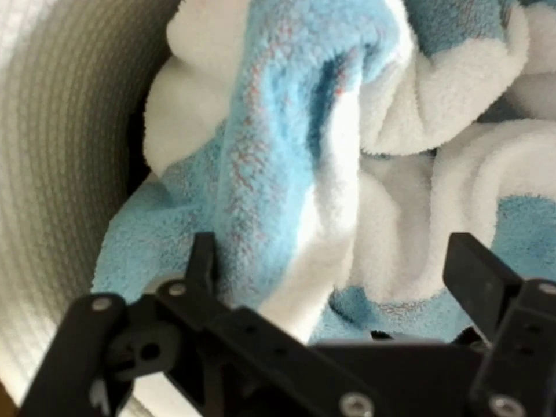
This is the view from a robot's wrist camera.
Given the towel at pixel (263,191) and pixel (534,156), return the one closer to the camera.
towel at pixel (263,191)
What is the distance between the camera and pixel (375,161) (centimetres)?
25.0
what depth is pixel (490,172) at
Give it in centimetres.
23.4
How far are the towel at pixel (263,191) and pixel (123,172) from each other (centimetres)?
20.1
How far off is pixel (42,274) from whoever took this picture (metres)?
0.201
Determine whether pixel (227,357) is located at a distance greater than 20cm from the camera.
no
